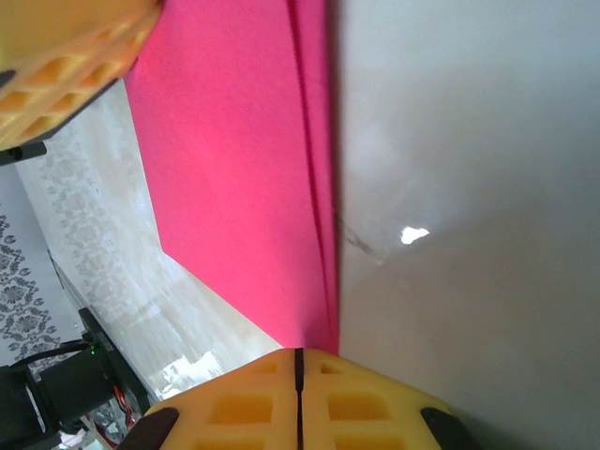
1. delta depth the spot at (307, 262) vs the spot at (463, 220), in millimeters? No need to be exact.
Estimated 28 mm.
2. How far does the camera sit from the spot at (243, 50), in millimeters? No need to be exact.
69 mm, roughly.
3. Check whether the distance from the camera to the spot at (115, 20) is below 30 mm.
no
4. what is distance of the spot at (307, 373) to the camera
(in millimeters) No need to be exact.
76 mm.
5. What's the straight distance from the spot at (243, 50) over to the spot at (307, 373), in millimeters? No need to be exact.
~65 mm
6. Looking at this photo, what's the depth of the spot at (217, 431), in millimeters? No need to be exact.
The camera is 58 mm from the spot at (217, 431).
